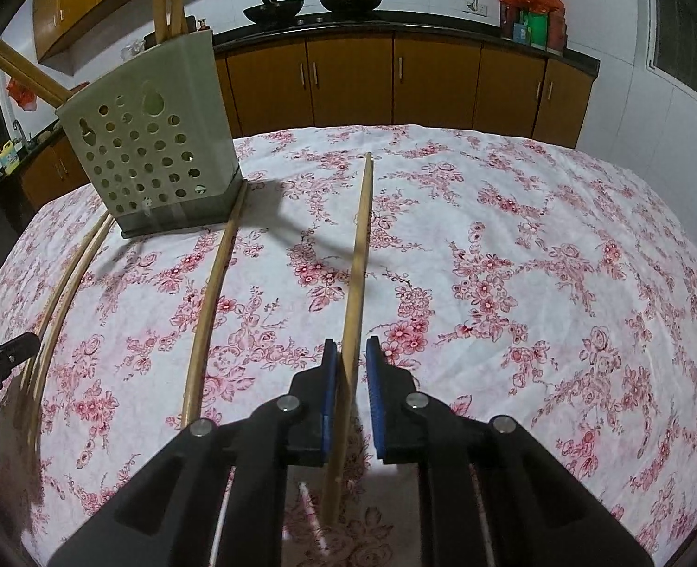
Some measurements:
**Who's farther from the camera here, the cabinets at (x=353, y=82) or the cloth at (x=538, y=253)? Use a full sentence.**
Of the two, the cabinets at (x=353, y=82) and the cloth at (x=538, y=253), the farther is the cabinets.

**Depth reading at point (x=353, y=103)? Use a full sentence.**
From where the picture was taken, point (x=353, y=103) is about 1.150 metres away.

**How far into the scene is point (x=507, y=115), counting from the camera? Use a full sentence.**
Seen from the camera, point (x=507, y=115) lies at a depth of 1.123 metres.

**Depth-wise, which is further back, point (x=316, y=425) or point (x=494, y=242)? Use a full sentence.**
Looking at point (x=316, y=425) and point (x=494, y=242), the one further back is point (x=494, y=242).

